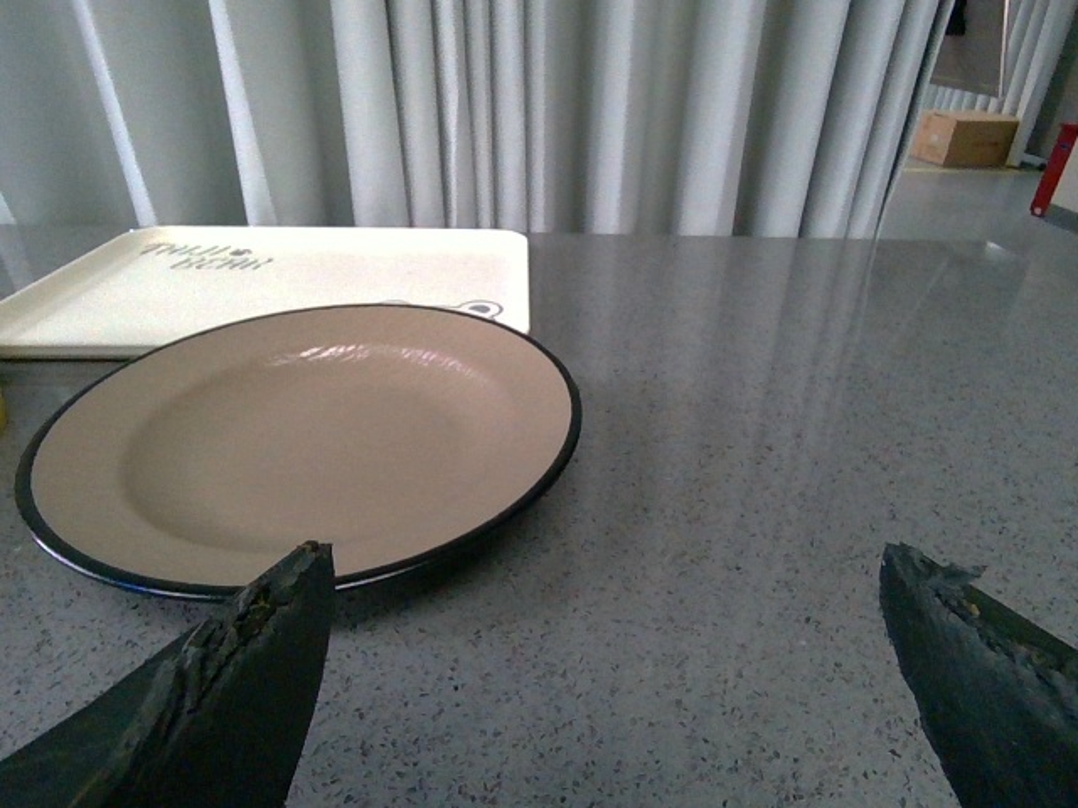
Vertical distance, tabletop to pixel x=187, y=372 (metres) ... 0.04
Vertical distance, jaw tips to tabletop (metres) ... 0.13
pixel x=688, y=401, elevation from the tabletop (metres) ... 0.00
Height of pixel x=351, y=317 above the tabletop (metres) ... 0.05
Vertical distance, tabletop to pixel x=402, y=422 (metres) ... 0.02
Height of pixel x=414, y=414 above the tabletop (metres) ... 0.02
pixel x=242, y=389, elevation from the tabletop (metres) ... 0.03
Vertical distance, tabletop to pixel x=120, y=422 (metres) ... 0.04
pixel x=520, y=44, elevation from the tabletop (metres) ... 0.18
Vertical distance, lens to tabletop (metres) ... 0.20
